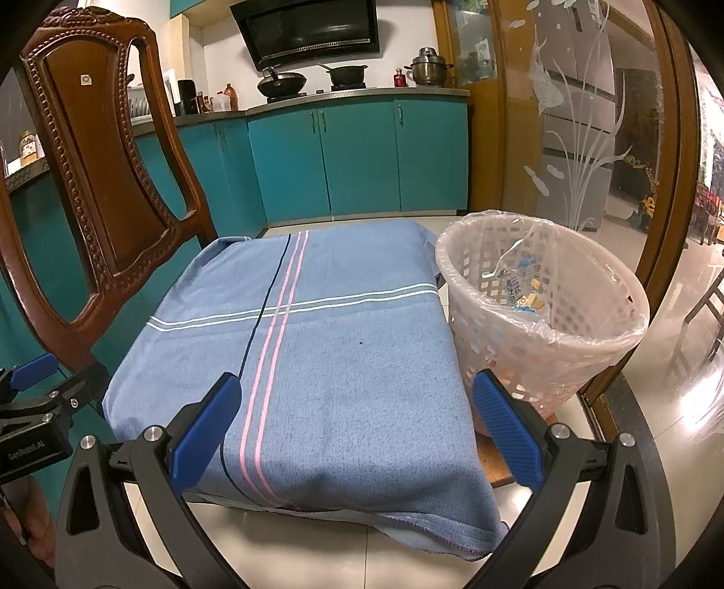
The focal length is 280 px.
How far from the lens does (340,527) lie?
1.366 feet

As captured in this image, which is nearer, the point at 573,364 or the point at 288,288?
the point at 573,364

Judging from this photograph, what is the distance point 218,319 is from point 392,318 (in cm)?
21.9

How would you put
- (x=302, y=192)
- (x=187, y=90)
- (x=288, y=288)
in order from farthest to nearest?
1. (x=302, y=192)
2. (x=187, y=90)
3. (x=288, y=288)

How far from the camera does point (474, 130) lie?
1254 millimetres

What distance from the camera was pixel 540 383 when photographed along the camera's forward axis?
0.223m

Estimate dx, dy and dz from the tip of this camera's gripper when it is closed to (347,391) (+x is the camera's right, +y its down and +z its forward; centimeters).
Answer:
(-1.0, 4.5, 9.5)

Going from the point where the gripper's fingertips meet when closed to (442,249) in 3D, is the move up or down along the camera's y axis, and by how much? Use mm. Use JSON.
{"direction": "up", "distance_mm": 85}

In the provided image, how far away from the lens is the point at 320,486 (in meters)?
0.170

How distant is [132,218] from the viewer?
30.2 centimetres

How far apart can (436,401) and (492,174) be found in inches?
51.43

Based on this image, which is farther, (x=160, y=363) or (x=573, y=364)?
(x=160, y=363)

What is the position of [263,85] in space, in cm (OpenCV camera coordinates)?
(-58.4, -128.2, 128.6)

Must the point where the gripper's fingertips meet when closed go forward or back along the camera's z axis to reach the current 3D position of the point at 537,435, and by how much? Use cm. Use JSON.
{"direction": "back", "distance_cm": 6.9}

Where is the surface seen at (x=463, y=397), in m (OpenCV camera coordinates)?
(0.085, 0.083, 0.205)

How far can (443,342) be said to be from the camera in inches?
10.00

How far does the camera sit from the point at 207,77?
142.6cm

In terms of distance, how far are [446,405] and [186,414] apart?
0.608ft

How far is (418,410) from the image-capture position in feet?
0.655

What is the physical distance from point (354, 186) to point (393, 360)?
4.820ft

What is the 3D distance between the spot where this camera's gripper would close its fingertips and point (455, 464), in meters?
0.110

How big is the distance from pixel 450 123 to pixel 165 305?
1565 mm

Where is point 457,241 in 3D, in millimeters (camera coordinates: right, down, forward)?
(128, -68, 339)

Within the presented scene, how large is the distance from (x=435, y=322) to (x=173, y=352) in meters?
0.308

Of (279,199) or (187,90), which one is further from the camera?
(279,199)

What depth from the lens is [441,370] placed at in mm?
228

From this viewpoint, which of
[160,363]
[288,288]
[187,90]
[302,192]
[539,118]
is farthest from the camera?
[302,192]
